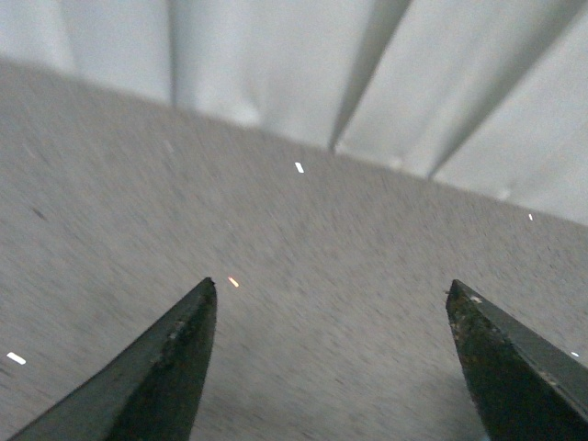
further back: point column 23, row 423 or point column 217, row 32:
Point column 217, row 32
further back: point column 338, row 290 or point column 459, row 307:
Point column 338, row 290
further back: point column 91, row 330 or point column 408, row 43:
Point column 408, row 43
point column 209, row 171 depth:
368 mm
